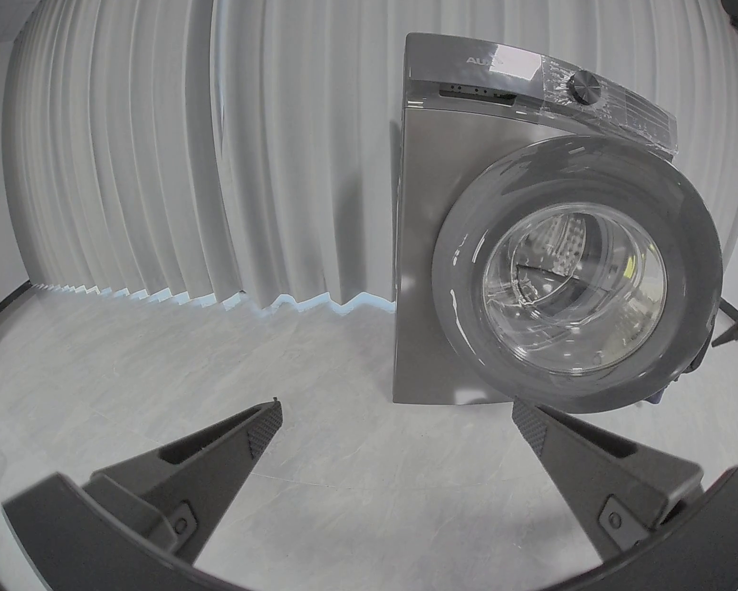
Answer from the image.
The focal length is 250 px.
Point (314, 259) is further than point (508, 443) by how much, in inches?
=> 20.9 inches
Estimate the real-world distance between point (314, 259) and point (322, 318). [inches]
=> 10.3 inches
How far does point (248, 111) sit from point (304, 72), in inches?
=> 10.2 inches
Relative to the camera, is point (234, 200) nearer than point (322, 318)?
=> Yes
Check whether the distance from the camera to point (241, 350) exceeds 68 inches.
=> No
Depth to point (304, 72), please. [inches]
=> 25.8 inches
